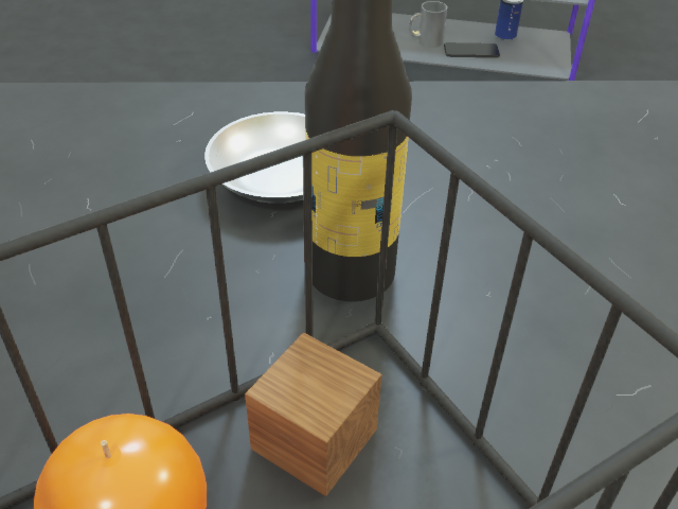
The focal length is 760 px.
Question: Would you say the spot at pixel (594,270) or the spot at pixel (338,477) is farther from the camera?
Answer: the spot at pixel (338,477)

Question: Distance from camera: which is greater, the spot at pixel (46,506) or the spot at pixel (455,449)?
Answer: the spot at pixel (455,449)

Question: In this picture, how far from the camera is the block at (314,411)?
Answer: roughly 15 inches

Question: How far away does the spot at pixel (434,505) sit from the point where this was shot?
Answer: roughly 15 inches

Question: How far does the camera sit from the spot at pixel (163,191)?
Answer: roughly 13 inches

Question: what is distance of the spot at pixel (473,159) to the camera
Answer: roughly 24 inches

